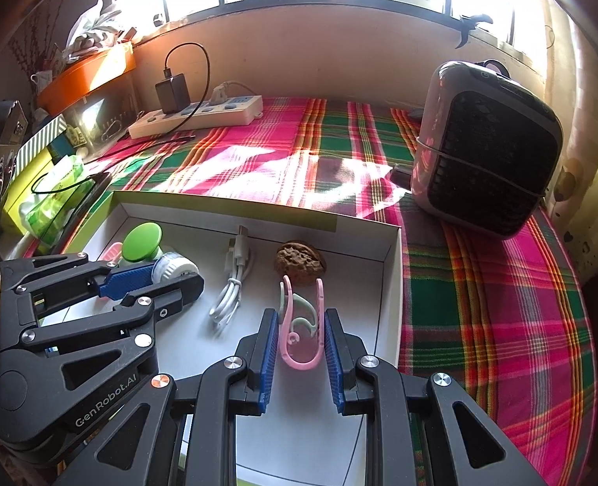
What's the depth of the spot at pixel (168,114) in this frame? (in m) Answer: 0.331m.
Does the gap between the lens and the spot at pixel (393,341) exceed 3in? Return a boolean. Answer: True
